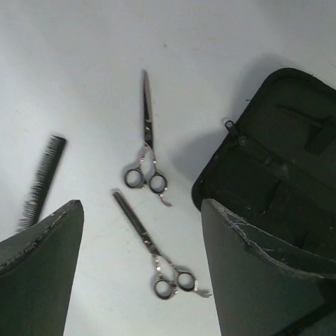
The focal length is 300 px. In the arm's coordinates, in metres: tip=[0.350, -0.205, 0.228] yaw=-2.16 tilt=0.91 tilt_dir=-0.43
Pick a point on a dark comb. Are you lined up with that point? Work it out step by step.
Dark comb: pixel (43, 178)
Going straight down, the gripper lands at: (181, 188)
Error right in the image: about -0.181 m
Error up in the image: about 0.013 m
Image right, in the arm's axes = (cos(yaw), sin(yaw)) = (cos(-2.16), sin(-2.16)) = (-0.556, -0.831)
Image up, in the arm's axes = (-sin(yaw), cos(yaw)) = (0.831, -0.556)
Move = error right * image right + error up * image up = -0.181 * (-0.556, -0.831) + 0.013 * (0.831, -0.556) = (0.111, 0.143) m
Target = tip + move = (0.350, -0.205) + (0.111, 0.143) = (0.461, -0.062) m
Length of the move = sqrt(0.111^2 + 0.143^2) = 0.181 m
Lined up (within 0.02 m)? 0.181 >= 0.02, so no
